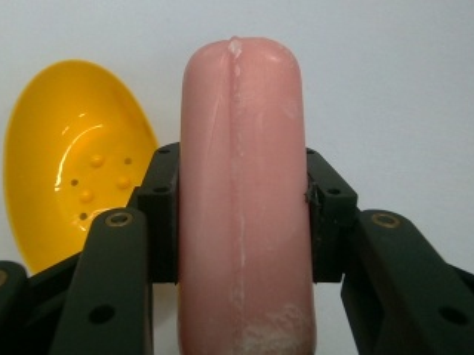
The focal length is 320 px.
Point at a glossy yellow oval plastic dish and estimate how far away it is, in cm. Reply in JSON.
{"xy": [80, 142], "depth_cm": 18.4}
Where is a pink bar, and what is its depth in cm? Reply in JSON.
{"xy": [245, 266], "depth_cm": 6.6}
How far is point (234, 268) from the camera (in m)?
0.066
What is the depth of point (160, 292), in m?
0.183
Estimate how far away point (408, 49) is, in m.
0.243
